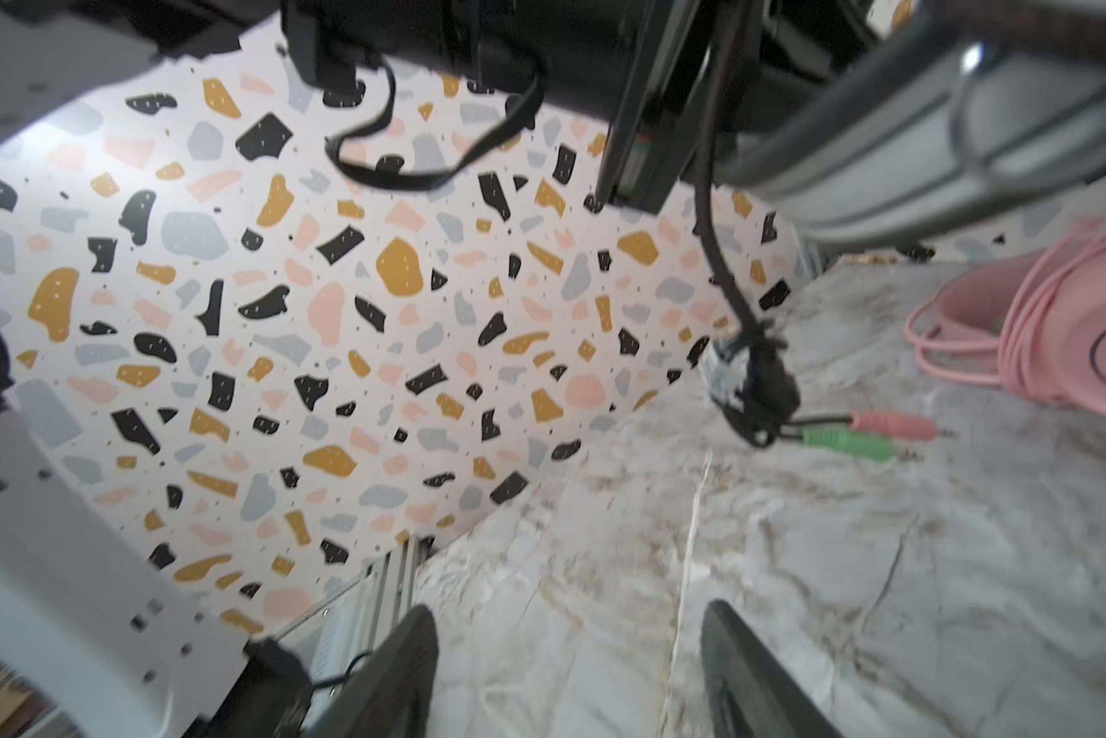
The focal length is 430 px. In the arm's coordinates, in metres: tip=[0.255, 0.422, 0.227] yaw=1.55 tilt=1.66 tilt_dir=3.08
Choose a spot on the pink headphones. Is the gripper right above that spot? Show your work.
Pink headphones: at (1065, 325)
Going straight down, the gripper lands: below the image
Error right in the image ≈ 0.272 m
Error up in the image ≈ 0.176 m
Image right, in the arm's axes = (cos(yaw), sin(yaw)) = (cos(1.55), sin(1.55)) = (0.021, 1.000)
Image up, in the arm's axes = (-sin(yaw), cos(yaw)) = (-1.000, 0.021)
Move = error right × image right + error up × image up = 0.272 × (0.021, 1.000) + 0.176 × (-1.000, 0.021) = (-0.170, 0.276) m
Target = tip + move = (0.255, 0.422) + (-0.170, 0.276) = (0.085, 0.698) m
Distance to move = √((-0.170)² + 0.276²) = 0.324 m
Lined up (within 0.02 m)? 0.324 ≥ 0.02, so no
